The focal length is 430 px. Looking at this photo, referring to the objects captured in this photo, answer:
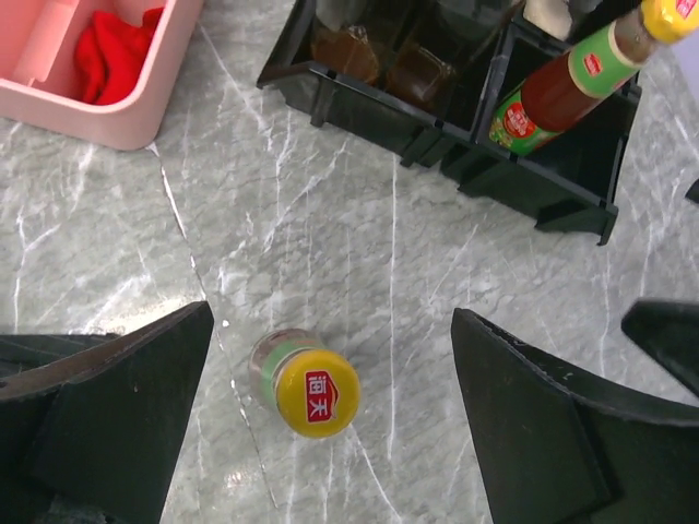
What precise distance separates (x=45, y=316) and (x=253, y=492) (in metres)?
0.20

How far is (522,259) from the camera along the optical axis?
414mm

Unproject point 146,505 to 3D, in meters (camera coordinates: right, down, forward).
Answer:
(-0.049, 0.059, 0.103)

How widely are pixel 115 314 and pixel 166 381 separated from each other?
24.7 centimetres

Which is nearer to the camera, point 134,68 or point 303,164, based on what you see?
point 134,68

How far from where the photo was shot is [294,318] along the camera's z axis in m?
0.35

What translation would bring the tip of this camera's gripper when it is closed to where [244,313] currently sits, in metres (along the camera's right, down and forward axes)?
(-0.078, 0.022, 0.196)

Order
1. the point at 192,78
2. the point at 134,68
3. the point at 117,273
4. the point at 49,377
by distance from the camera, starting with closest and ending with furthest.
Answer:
1. the point at 49,377
2. the point at 134,68
3. the point at 117,273
4. the point at 192,78

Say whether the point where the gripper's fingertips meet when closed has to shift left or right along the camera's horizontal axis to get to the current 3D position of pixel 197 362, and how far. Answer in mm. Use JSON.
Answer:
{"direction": "left", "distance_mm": 42}

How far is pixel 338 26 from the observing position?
345 mm

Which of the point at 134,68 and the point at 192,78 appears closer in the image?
the point at 134,68

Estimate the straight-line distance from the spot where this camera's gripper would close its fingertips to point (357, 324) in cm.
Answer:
21.9

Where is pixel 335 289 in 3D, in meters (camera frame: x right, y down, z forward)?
(-0.010, 0.021, 0.366)

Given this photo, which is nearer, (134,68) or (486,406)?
(486,406)

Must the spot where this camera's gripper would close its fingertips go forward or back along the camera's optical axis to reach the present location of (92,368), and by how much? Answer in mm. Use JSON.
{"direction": "back", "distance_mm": 63}

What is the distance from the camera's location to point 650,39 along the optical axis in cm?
24.8

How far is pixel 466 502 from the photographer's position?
362mm

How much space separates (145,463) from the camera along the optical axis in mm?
102

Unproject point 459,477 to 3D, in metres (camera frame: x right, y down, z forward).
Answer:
(0.095, 0.183, 0.364)

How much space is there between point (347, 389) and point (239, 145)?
0.879 ft

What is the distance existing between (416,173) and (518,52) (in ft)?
0.43

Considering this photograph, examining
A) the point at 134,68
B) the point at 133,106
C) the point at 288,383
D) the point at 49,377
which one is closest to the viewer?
the point at 49,377

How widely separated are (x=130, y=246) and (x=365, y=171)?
0.21 m

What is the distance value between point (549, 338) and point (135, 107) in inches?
15.63

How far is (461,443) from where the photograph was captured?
369 mm

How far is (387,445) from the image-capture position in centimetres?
35.4

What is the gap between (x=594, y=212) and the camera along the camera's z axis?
1.171 feet
